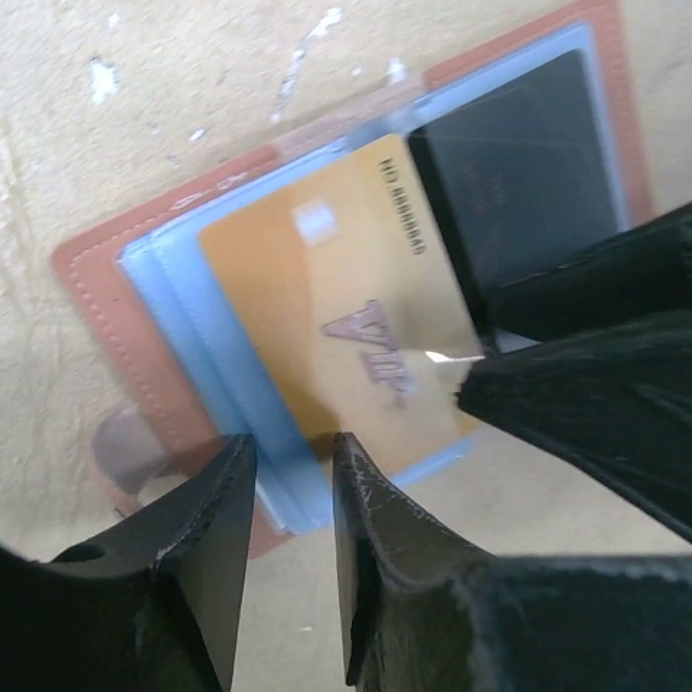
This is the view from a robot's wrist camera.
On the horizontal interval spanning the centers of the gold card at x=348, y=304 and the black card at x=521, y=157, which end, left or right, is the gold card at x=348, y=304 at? left
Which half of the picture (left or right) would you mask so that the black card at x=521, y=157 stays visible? left
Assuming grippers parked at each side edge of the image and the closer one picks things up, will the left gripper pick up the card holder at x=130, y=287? yes
